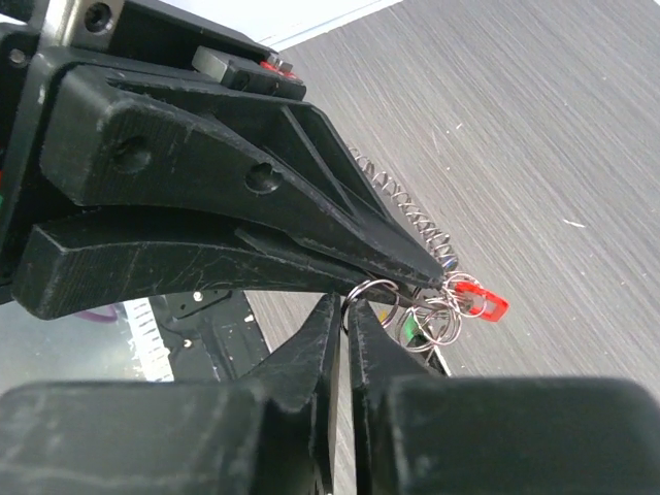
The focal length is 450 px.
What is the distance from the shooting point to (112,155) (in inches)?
3.30

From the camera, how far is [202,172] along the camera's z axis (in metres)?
0.10

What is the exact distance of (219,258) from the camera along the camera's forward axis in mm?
121

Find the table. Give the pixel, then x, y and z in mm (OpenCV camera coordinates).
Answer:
(592, 155), at (326, -115, 536)

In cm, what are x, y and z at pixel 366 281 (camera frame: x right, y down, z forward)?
(1.2, 1.1, 14.5)

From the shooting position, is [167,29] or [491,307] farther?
[491,307]

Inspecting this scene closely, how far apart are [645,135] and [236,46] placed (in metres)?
0.59

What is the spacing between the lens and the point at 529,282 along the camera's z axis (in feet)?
1.58

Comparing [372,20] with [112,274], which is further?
[372,20]

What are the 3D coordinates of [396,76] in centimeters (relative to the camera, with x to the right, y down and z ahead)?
(9.3, -23.7, 61.7)

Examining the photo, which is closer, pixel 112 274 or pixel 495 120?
pixel 112 274

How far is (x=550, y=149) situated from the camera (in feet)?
1.79

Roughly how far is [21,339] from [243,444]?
0.60 m

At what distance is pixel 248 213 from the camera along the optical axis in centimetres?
11.6

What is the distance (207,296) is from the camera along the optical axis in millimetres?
505

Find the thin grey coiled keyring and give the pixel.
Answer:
(407,213)

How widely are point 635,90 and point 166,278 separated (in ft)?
2.21

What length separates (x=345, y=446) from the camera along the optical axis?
17.10 inches

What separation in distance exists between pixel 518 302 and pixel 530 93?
29.5cm
